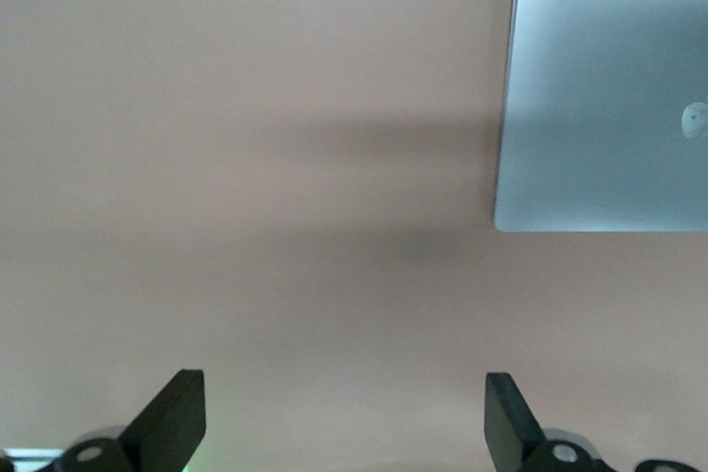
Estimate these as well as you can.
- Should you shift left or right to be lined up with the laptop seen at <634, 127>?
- right
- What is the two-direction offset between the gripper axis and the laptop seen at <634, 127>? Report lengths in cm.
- right 21.5 cm / up 10.2 cm
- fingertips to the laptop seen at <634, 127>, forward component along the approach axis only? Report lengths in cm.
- 22.4 cm
